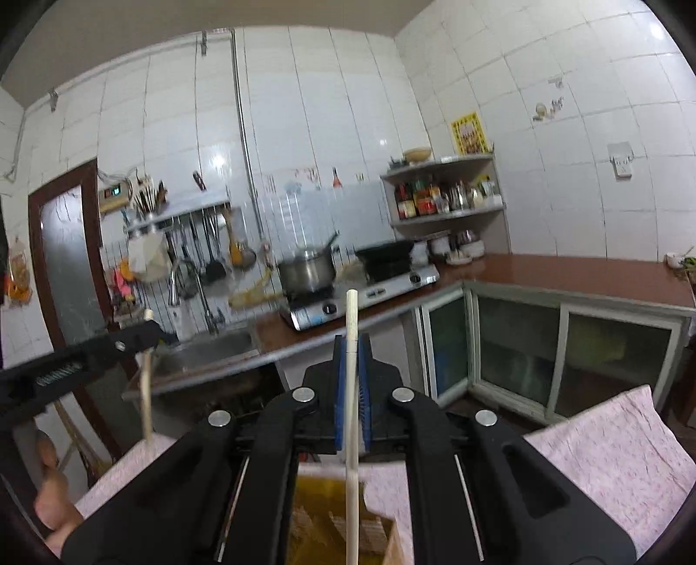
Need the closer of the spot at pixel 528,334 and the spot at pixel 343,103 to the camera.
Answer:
the spot at pixel 528,334
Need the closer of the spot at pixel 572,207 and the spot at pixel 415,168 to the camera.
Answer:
the spot at pixel 572,207
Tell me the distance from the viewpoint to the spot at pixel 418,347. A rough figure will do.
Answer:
114 cm
